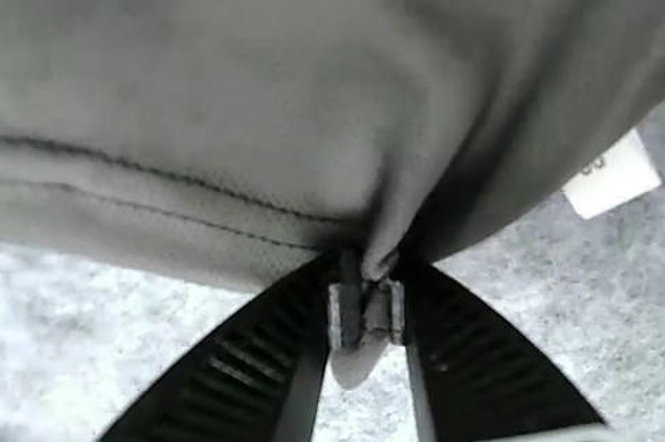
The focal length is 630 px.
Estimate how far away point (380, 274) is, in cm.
12.2
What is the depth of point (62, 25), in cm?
9.5
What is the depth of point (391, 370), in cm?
14.4
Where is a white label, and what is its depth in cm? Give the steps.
Position in the image: (614, 174)
Edge pixels: (567, 197), (648, 156)
Size in pixels = √((648 - 567)² + (197 - 156)²) = 91 px
Actual size ≈ 1.6 cm
Depth = focal length · actual size / size in pixels = 630 · 1.6 / 91 = 11.1 cm
